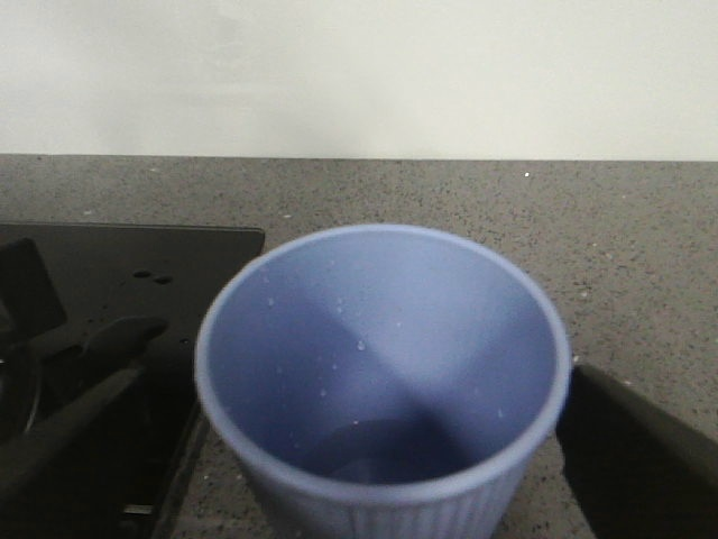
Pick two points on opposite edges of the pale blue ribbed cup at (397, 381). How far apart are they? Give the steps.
Physical span ≈ 7.1 cm
Opposite edges: (196, 381), (567, 381)
Span in the image = 567 - 196 = 371 px
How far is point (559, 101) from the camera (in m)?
0.377
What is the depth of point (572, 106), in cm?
37.8
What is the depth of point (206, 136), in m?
0.409
